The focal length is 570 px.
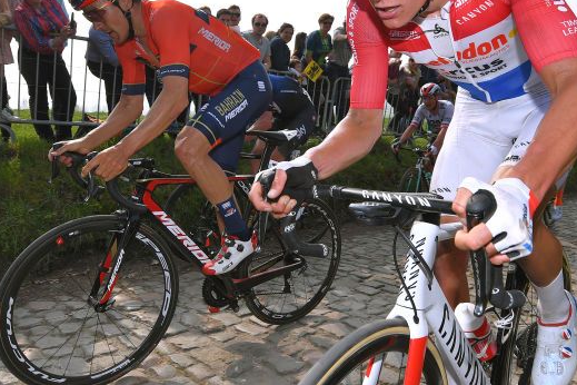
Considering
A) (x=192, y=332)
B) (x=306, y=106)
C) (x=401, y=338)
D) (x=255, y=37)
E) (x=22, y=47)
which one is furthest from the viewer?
(x=255, y=37)

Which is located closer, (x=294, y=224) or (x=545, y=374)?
(x=294, y=224)

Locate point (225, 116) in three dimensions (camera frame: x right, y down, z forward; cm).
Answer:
(-46, -58, 442)

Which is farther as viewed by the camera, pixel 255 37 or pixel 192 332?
pixel 255 37

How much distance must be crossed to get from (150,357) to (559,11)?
3290 millimetres

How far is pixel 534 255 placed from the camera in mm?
2384

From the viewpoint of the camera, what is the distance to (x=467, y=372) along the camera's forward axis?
216 centimetres

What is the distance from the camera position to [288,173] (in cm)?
189

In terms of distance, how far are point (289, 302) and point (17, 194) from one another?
311 cm

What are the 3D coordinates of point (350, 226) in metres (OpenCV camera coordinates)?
(0.88, 0.47, 7.85)

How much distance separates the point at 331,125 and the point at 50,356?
25.7ft

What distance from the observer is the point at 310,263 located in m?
5.24

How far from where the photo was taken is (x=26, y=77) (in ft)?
25.7

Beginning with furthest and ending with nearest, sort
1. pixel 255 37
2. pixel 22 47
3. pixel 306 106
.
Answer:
pixel 255 37
pixel 22 47
pixel 306 106

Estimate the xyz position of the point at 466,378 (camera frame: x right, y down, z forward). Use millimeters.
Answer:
(695, 724, 2159)

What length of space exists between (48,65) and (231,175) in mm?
4559

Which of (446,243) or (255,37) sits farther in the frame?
(255,37)

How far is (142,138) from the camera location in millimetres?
3711

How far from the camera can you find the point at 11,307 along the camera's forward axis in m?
3.45

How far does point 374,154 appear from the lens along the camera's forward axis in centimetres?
1008

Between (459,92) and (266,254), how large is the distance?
237cm

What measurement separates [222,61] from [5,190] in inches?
112

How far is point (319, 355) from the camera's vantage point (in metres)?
4.03
